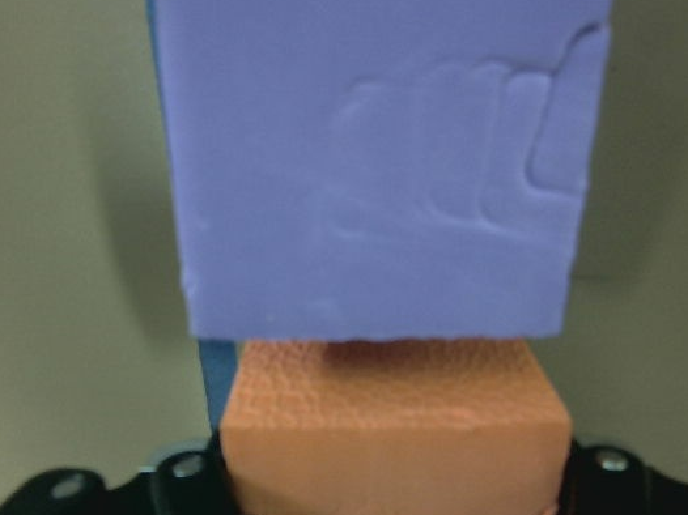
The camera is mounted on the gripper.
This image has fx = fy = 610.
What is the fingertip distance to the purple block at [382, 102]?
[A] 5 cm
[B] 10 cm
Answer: B
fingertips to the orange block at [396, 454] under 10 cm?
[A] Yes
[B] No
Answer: A
